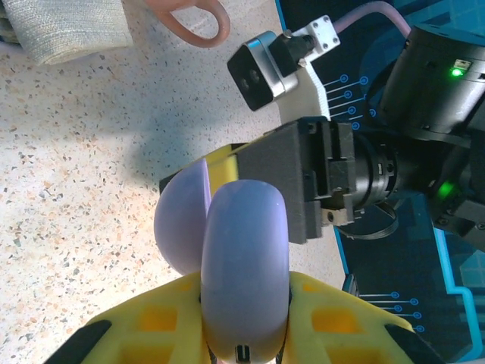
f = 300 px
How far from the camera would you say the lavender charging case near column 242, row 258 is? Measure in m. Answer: Approx. 0.062 meters
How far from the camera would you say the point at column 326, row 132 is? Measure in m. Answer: Approx. 0.156 meters
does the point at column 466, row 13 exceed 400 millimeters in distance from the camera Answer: Yes
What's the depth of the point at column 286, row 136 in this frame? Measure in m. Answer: Approx. 0.141 meters
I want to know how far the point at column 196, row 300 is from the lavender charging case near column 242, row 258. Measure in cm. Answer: Approx. 2.0 centimeters
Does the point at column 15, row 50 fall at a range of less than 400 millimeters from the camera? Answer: Yes
